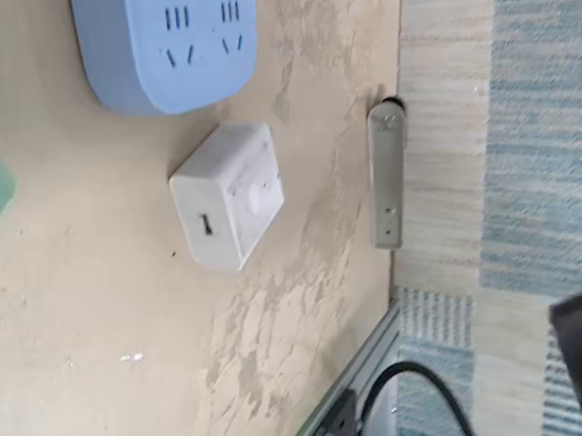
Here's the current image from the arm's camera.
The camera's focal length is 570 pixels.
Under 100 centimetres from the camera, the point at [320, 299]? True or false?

True

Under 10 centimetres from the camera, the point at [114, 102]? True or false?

False

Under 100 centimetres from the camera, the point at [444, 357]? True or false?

True

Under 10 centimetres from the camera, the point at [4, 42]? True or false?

False

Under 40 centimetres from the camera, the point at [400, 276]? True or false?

False

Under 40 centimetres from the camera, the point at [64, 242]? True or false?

True

